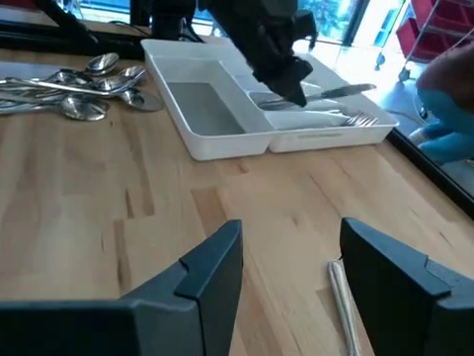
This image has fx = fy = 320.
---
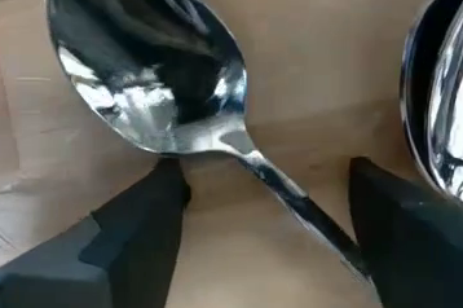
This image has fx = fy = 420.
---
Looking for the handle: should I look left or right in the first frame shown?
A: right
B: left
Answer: A
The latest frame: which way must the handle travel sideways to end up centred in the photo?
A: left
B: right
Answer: A
